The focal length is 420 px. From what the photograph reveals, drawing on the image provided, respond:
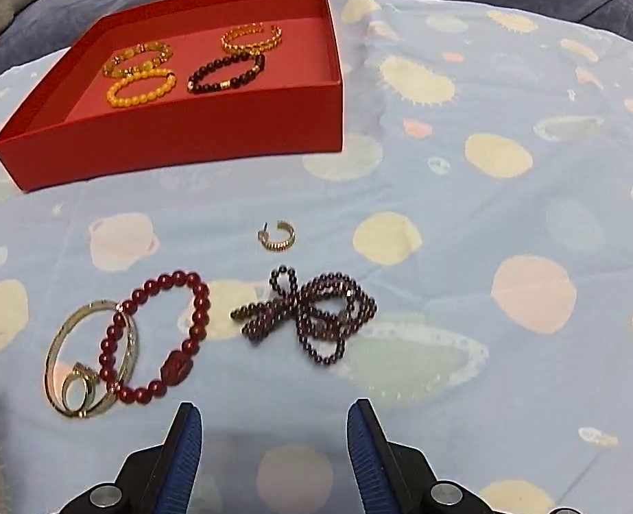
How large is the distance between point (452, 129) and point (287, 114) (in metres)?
0.112

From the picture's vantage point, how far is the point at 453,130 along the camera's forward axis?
26.6 centimetres

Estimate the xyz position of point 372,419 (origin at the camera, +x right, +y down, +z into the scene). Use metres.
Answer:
(0.015, 0.042, 0.106)

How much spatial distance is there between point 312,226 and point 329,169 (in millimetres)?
45

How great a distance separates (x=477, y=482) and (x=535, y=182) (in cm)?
17.9

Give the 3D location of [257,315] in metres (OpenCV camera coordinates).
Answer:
(-0.026, 0.026, 0.189)

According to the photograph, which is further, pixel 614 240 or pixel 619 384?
pixel 614 240

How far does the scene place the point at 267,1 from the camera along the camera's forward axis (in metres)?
0.378

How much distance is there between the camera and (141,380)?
173mm

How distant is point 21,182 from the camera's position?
255 mm

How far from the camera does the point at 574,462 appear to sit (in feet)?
0.455

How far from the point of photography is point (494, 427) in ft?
0.501

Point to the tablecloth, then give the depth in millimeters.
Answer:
(510,369), 167 millimeters

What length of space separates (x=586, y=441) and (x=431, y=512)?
0.404 ft

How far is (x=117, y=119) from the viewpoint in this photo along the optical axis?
224 mm

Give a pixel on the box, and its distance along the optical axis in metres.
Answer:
[201,138], 0.242 metres

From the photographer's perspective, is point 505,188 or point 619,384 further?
point 505,188

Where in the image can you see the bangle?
(64, 356)

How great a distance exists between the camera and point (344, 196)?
9.17 inches

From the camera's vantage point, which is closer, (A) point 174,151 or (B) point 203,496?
(B) point 203,496
